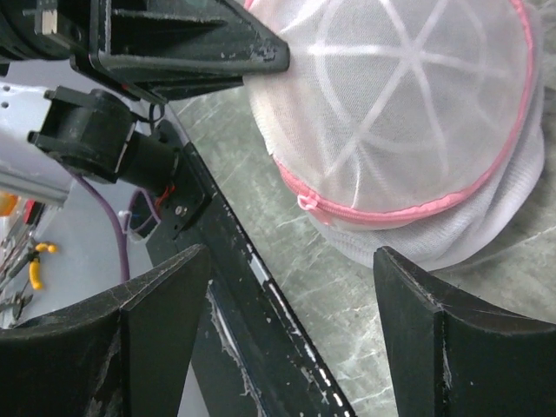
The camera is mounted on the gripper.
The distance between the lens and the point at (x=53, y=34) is 15.8 centimetres.
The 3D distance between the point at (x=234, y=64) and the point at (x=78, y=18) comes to 7.6 centimetres.
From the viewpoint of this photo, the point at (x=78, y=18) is 17.8 centimetres away.
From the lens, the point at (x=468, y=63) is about 18.0 centimetres away.
